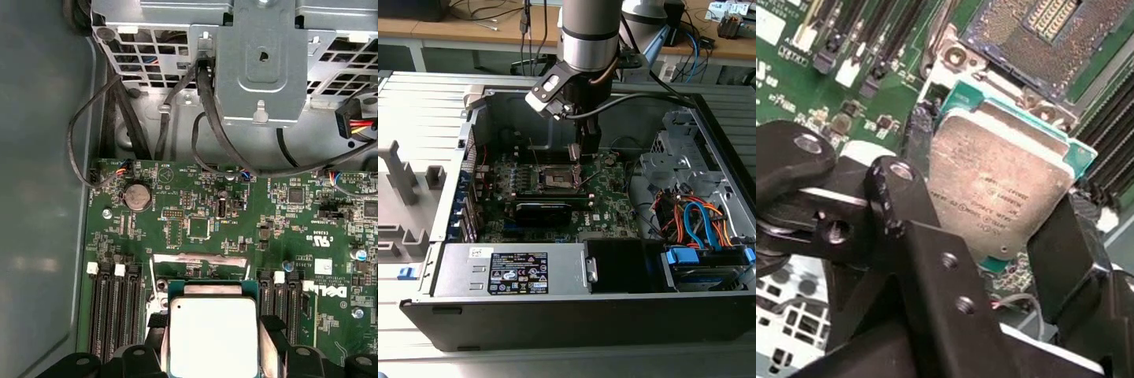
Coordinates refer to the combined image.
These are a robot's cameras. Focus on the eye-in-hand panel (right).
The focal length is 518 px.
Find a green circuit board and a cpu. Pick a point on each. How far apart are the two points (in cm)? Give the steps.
Green circuit board: pixel (777, 15), depth ≈ 20.7 cm
Cpu: pixel (1000, 176), depth ≈ 14.1 cm
Offset across the image ≈ 10.9 cm
Depth offset = 20.7 − 14.1 = 6.6 cm
Distance = √(offset across the image² + depth offset²) = √(10.9² + 6.6²) = 12.7 cm
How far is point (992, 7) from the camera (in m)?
0.202
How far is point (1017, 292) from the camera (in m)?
0.289
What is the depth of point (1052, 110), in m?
0.222
